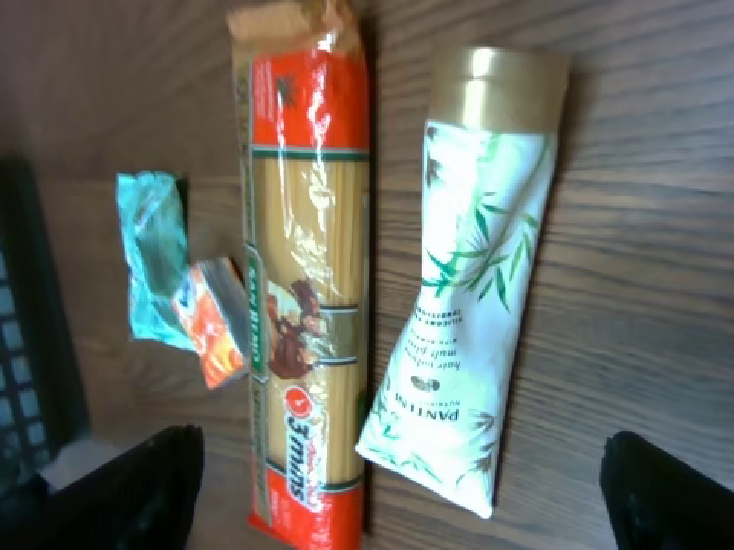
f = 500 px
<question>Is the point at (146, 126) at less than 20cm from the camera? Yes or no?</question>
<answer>No.</answer>
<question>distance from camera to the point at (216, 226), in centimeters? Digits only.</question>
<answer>35.0</answer>
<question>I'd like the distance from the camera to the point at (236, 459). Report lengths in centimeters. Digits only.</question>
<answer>39.2</answer>
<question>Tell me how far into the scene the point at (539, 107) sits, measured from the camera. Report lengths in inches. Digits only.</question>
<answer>6.3</answer>
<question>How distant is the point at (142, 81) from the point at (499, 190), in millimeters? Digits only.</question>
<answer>321</answer>
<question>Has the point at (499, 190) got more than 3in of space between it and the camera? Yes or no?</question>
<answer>Yes.</answer>
